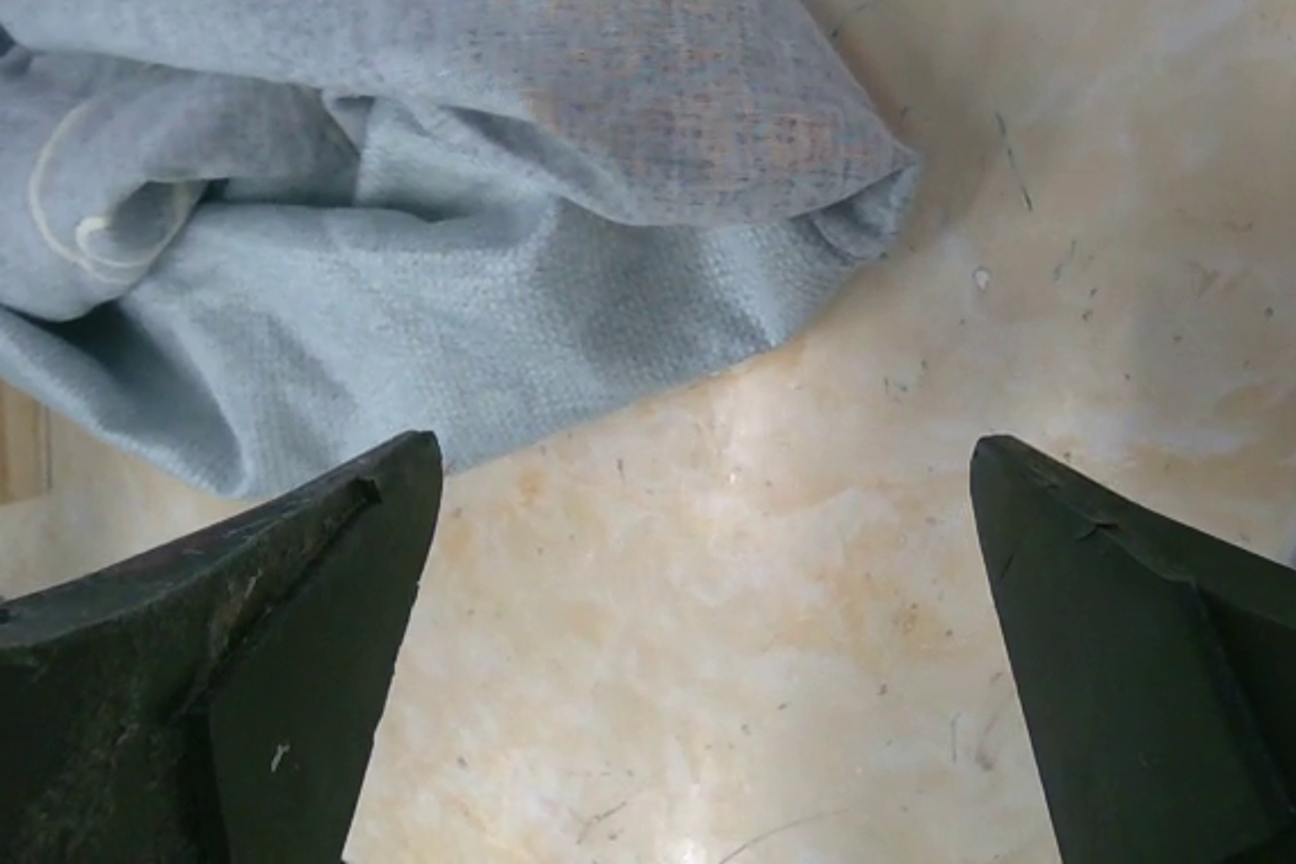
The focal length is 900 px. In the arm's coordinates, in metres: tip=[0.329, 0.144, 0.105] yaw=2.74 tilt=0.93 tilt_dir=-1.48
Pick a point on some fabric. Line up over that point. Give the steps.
Fabric: at (418, 117)
Spot straight below the gripper: (905, 376)
Offset right in the picture ≈ -0.084 m
Offset up in the picture ≈ 0.061 m
Picture right, in the arm's axes = (cos(yaw), sin(yaw)) = (cos(2.74), sin(2.74)) = (-0.920, 0.391)
Picture up, in the arm's axes = (-sin(yaw), cos(yaw)) = (-0.391, -0.920)
Move = offset right × picture right + offset up × picture up = -0.084 × (-0.920, 0.391) + 0.061 × (-0.391, -0.920) = (0.053, -0.089) m
New position = tip + move = (0.329, 0.144) + (0.053, -0.089) = (0.382, 0.055) m
Distance to move = √(0.053² + (-0.089)²) = 0.104 m
Lined up already (within 0.02 m)? 0.104 ≥ 0.02, so no
